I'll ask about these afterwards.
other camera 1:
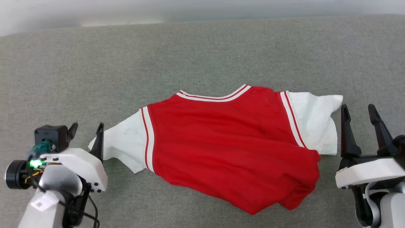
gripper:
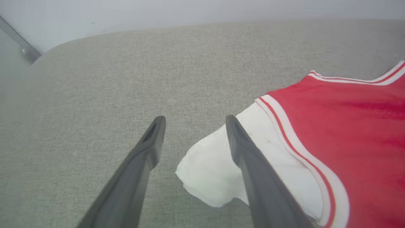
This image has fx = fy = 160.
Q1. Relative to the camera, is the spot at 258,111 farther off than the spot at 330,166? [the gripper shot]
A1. yes

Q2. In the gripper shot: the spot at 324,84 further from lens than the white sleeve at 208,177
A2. yes

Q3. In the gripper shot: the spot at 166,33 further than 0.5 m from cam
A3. no

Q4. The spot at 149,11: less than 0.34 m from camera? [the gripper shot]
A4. no

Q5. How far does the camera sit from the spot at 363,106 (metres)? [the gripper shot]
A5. 0.169 m

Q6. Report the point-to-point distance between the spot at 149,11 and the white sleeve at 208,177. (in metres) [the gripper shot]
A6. 0.498 m

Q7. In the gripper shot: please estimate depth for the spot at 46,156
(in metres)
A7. 0.173 m

